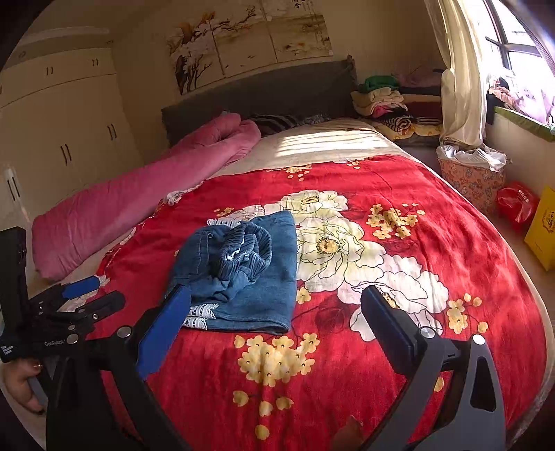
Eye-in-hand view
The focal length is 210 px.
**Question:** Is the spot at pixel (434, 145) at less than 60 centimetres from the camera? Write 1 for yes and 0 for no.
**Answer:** 0

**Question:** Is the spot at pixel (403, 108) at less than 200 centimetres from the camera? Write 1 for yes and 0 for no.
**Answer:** 1

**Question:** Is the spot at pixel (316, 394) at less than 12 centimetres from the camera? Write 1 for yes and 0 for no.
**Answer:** 0

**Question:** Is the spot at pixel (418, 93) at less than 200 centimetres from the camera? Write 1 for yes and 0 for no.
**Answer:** 1

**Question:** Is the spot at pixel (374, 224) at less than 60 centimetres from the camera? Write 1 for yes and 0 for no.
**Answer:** 1

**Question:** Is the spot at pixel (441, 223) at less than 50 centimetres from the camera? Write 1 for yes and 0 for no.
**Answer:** 1

